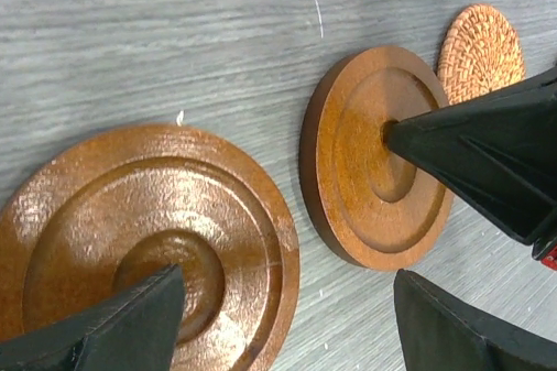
Prompt: how far away is the woven coaster located at 482,61 from the camera in this shot
(Unit: inches) Tell me briefly.
Response: 10.4 inches or so.

Prompt: Which side of the fingers is the woven coaster located at 482,61 on, and how far over in inches? Answer in a sentence.
Response: It's 4.7 inches to the right.

